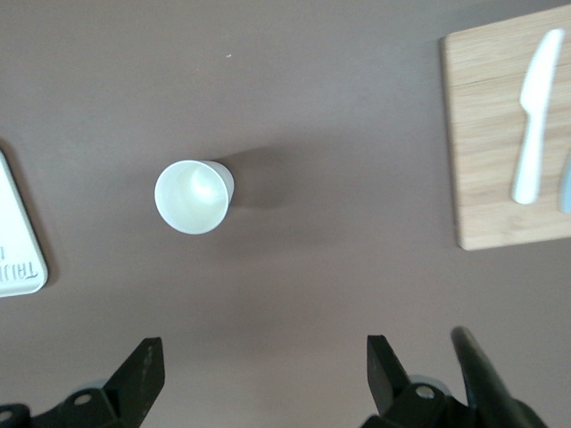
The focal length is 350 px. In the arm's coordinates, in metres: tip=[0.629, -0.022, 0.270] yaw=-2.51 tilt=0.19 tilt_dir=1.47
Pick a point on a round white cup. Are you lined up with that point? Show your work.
Round white cup: pixel (193, 189)
Going straight down, the gripper lands at: (304, 207)
Error right in the image ≈ -0.134 m
Error up in the image ≈ 0.025 m
Image right, in the arm's axes = (cos(yaw), sin(yaw)) = (cos(-2.51), sin(-2.51)) = (-0.807, -0.590)
Image up, in the arm's axes = (-sin(yaw), cos(yaw)) = (0.590, -0.807)
Move = error right * image right + error up * image up = -0.134 * (-0.807, -0.590) + 0.025 * (0.590, -0.807) = (0.123, 0.059) m
Goal = tip + move = (0.629, -0.022) + (0.123, 0.059) = (0.752, 0.037) m
Distance to move = sqrt(0.123^2 + 0.059^2) = 0.136 m
Lined up (within 0.02 m)? 0.136 >= 0.02, so no
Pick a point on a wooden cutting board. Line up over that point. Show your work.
Wooden cutting board: pixel (486, 58)
Going straight down, the gripper lands at: (304, 207)
Error right in the image ≈ 0.186 m
Error up in the image ≈ 0.163 m
Image right, in the arm's axes = (cos(yaw), sin(yaw)) = (cos(-2.51), sin(-2.51)) = (-0.807, -0.590)
Image up, in the arm's axes = (-sin(yaw), cos(yaw)) = (0.590, -0.807)
Move = error right * image right + error up * image up = 0.186 * (-0.807, -0.590) + 0.163 * (0.590, -0.807) = (-0.054, -0.241) m
Goal = tip + move = (0.629, -0.022) + (-0.054, -0.241) = (0.575, -0.263) m
Distance to move = sqrt((-0.054)^2 + (-0.241)^2) = 0.247 m
Lined up to begin with (within 0.02 m)? 0.247 >= 0.02, so no
